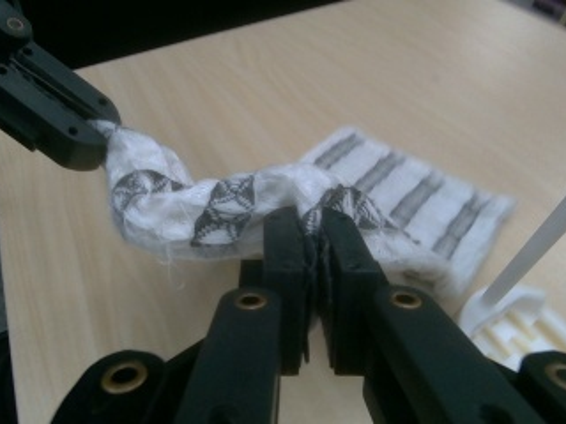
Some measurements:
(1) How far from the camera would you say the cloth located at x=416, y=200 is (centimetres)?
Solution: 27.4 centimetres.
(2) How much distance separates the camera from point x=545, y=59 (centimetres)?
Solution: Maybe 40.3 centimetres.
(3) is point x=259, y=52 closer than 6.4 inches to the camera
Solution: No.
